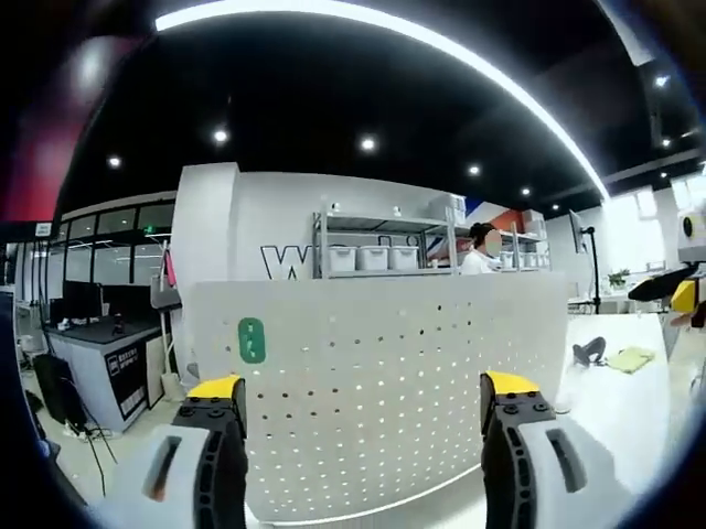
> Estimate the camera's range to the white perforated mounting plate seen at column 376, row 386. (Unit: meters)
0.231 meters
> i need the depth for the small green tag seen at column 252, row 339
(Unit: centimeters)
19.6 centimeters
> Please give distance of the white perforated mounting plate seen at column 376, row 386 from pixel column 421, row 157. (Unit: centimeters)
317.7 centimeters
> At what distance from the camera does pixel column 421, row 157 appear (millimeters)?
2813 millimeters
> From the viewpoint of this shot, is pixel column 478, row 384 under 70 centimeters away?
Yes
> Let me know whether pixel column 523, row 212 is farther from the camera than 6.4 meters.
No
